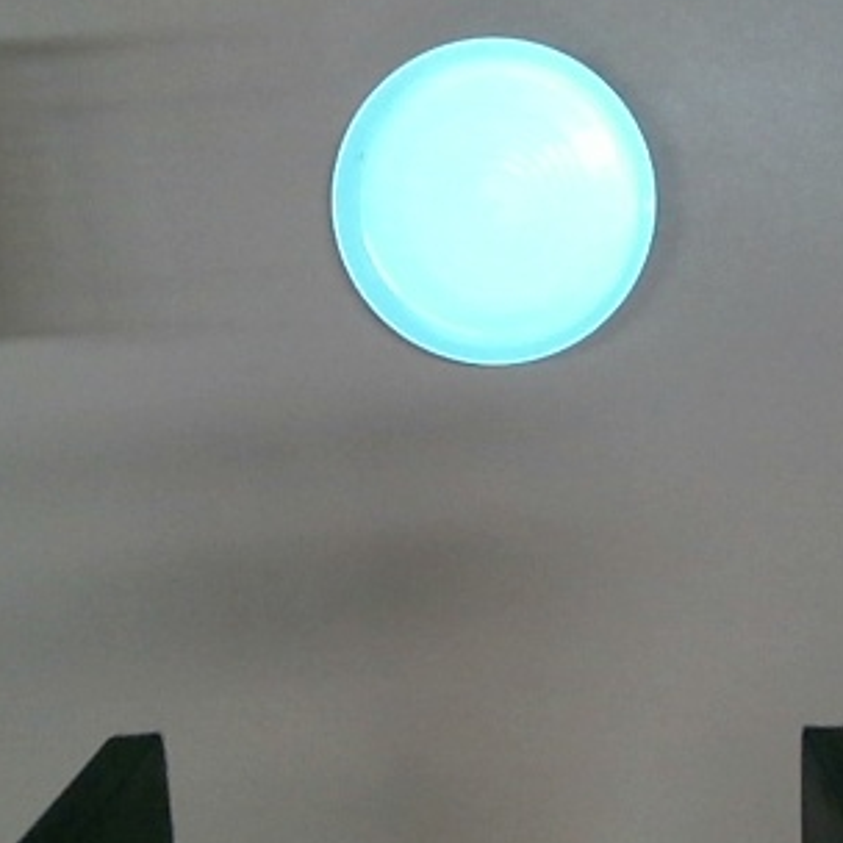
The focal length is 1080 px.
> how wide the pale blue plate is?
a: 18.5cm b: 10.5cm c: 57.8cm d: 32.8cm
a
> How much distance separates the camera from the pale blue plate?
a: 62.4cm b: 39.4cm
a
